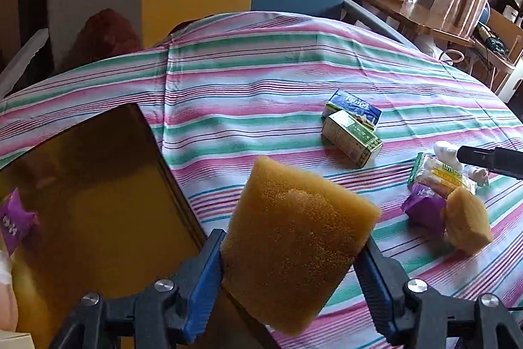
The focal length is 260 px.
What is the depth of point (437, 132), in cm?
40.6
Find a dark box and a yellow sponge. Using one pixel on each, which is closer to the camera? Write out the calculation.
Dark box: at (94, 207), depth ~ 21.0 cm
Yellow sponge: at (295, 242), depth ~ 9.3 cm
Depths: 9.3 < 21.0
Answer: yellow sponge
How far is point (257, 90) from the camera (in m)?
0.366
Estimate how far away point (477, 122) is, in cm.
46.5
